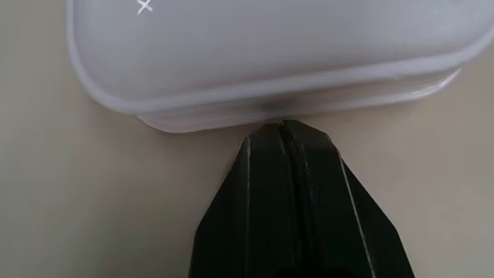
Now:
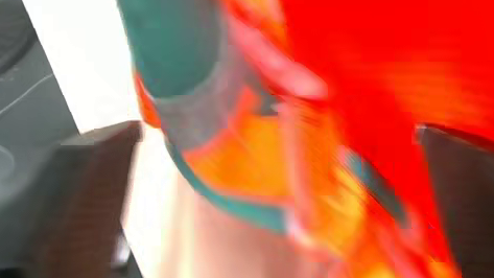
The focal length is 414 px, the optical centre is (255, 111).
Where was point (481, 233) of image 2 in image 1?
on the gripper
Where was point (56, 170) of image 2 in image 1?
on the gripper
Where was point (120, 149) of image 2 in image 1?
on the gripper
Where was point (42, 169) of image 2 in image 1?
on the gripper
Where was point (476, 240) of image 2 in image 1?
on the gripper
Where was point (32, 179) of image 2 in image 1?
on the gripper
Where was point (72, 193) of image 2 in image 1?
on the gripper
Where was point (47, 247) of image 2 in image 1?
on the gripper
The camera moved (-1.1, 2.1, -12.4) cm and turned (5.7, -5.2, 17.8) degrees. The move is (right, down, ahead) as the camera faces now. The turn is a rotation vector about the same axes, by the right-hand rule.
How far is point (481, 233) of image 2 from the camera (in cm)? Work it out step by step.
Match in image 1: it moves with the camera, so can't triangulate
Depth by eye ~ 7.4 cm
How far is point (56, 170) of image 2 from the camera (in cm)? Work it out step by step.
Match in image 1: it moves with the camera, so can't triangulate
Depth by eye ~ 7.0 cm
